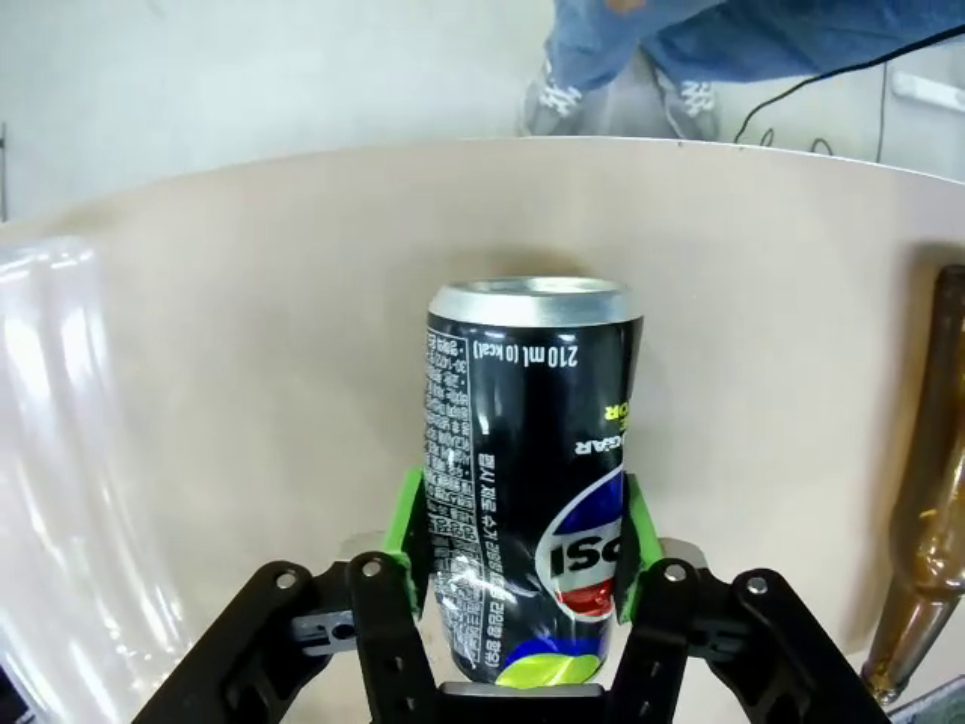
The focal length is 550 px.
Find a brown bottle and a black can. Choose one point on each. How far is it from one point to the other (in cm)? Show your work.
Brown bottle: at (926, 536), depth ≈ 14.7 cm
Black can: at (531, 355), depth ≈ 11.2 cm
Offset in the image plane ≈ 16.6 cm
Depth offset = 14.7 - 11.2 = 3.5 cm
Straight-line distance = sqrt(offset in the image plane^2 + depth offset^2) = sqrt(16.6^2 + 3.5^2) = 17.0 cm
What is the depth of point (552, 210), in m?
0.150
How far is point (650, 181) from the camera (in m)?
0.147
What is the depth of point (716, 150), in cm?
14.4
